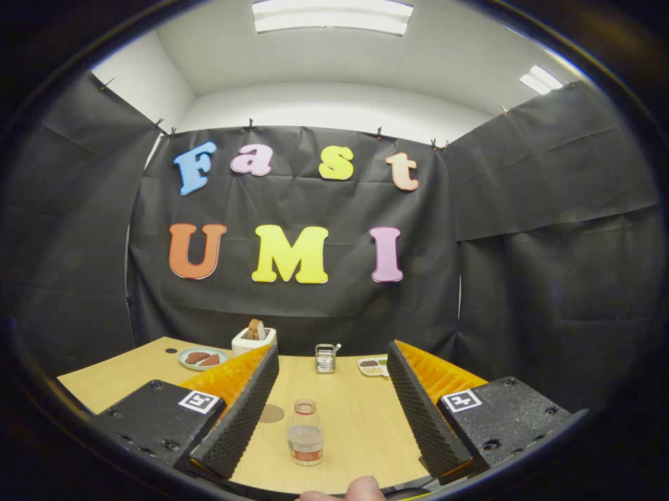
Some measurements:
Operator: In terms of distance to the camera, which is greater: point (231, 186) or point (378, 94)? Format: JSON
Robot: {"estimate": "point (378, 94)"}
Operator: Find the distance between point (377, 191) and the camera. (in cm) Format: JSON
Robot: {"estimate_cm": 117.3}
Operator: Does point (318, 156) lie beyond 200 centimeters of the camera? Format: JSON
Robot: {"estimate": false}
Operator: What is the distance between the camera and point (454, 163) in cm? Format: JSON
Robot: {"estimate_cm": 116.3}
